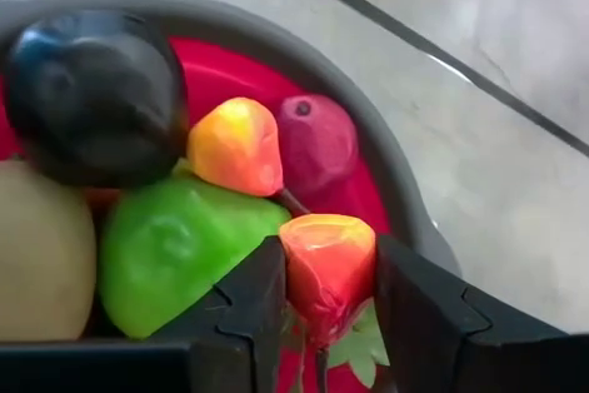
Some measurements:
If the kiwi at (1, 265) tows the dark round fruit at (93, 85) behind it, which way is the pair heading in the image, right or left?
Left
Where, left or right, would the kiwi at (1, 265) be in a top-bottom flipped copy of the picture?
Left
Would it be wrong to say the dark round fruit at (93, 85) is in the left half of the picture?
No
